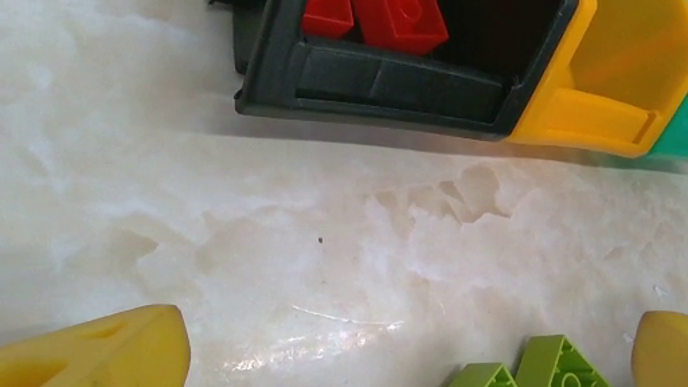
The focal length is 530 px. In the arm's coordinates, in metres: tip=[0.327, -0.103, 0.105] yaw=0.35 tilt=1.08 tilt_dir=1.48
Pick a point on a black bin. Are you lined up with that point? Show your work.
Black bin: at (274, 73)
Spot straight below the gripper: (216, 363)
Error right in the image ≈ -0.012 m, after correcting for the viewing angle (in raw pixels, the point is right of the landing spot)
Error up in the image ≈ 0.077 m
Image right, in the arm's axes = (cos(yaw), sin(yaw)) = (cos(0.35), sin(0.35)) = (0.939, 0.343)
Image up, in the arm's axes = (-sin(yaw), cos(yaw)) = (-0.343, 0.939)
Move = error right * image right + error up * image up = -0.012 * (0.939, 0.343) + 0.077 * (-0.343, 0.939) = (-0.038, 0.068) m
Target = tip + move = (0.327, -0.103) + (-0.038, 0.068) = (0.289, -0.035) m
Distance to move = sqrt((-0.038)^2 + 0.068^2) = 0.078 m
Lined up (within 0.02 m)? 0.078 >= 0.02, so no
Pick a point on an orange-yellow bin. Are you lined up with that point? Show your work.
Orange-yellow bin: at (617, 18)
Spot straight below the gripper: (216, 363)
Error right in the image ≈ 0.191 m
Error up in the image ≈ 0.199 m
Image right, in the arm's axes = (cos(yaw), sin(yaw)) = (cos(0.35), sin(0.35)) = (0.939, 0.343)
Image up, in the arm's axes = (-sin(yaw), cos(yaw)) = (-0.343, 0.939)
Move = error right * image right + error up * image up = 0.191 * (0.939, 0.343) + 0.199 * (-0.343, 0.939) = (0.111, 0.252) m
Target = tip + move = (0.327, -0.103) + (0.111, 0.252) = (0.438, 0.149) m
Distance to move = sqrt(0.111^2 + 0.252^2) = 0.275 m
Lined up (within 0.02 m)? 0.275 >= 0.02, so no
